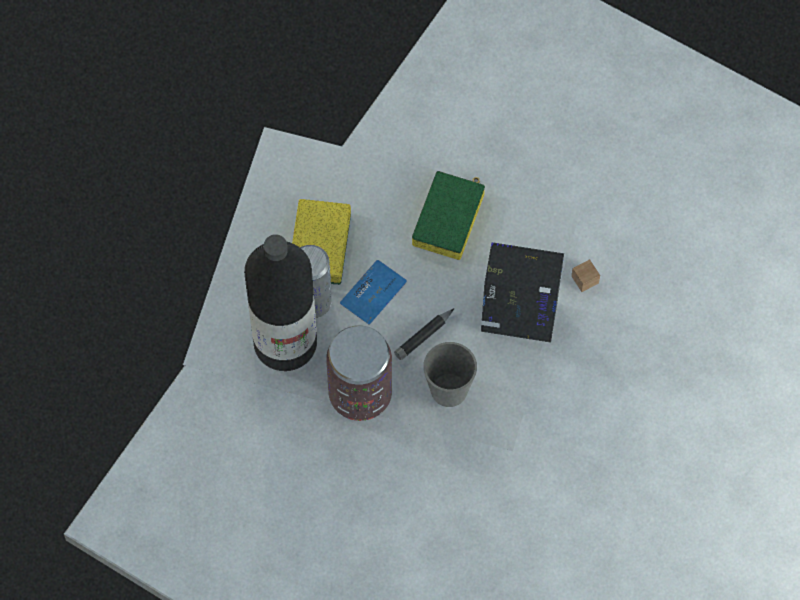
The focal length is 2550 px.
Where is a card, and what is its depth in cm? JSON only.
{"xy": [373, 292], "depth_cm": 354.9}
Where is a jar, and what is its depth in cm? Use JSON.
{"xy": [359, 373], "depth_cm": 334.7}
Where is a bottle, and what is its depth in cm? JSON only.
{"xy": [281, 304], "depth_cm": 329.7}
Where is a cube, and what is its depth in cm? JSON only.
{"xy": [585, 275], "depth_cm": 352.9}
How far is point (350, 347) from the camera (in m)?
3.36
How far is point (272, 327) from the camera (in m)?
3.37
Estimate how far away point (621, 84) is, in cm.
368.5
